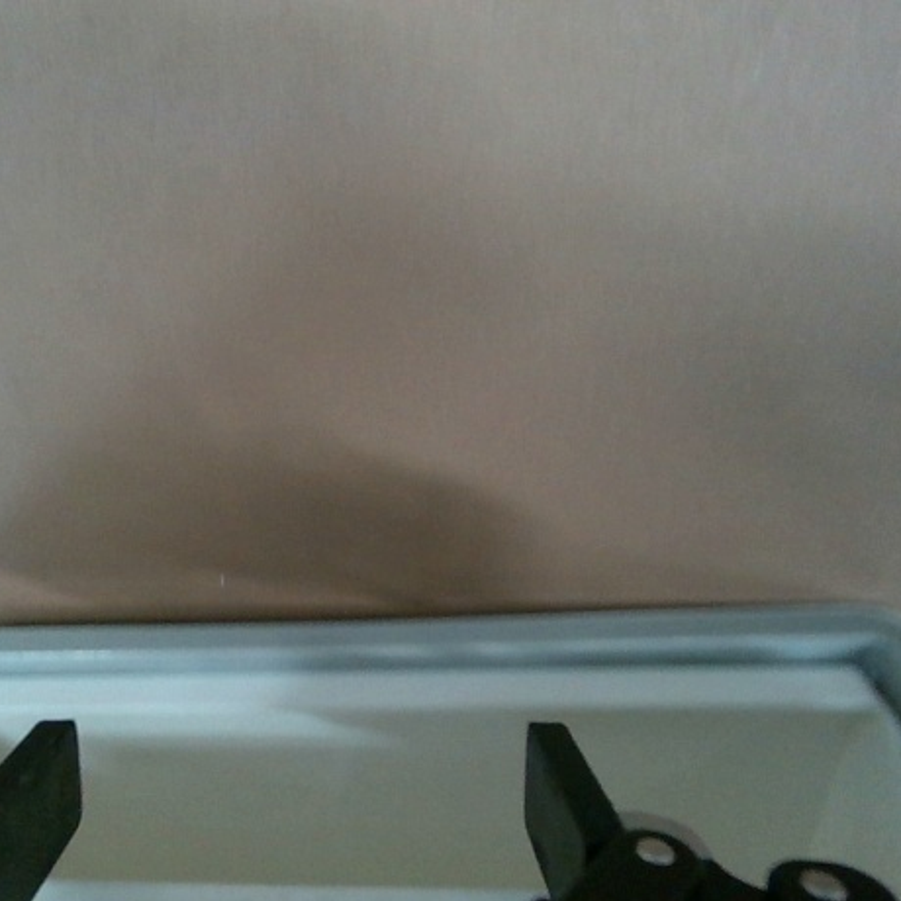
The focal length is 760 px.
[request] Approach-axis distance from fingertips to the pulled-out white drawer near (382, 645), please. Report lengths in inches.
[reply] 1.2 inches
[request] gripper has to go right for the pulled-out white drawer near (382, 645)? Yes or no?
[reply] yes
